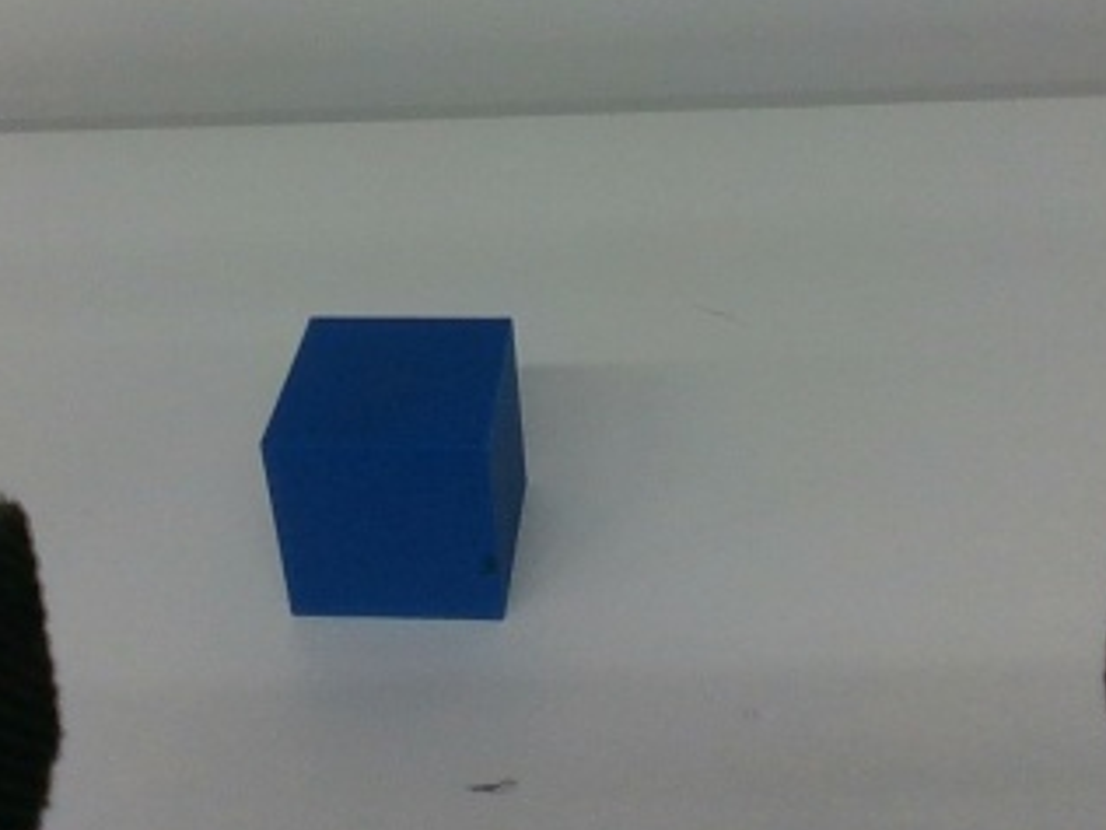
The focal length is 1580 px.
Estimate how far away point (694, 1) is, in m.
0.642
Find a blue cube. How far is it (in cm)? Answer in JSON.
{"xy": [393, 436], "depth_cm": 34.5}
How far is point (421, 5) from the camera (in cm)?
64.6
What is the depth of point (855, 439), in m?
0.419
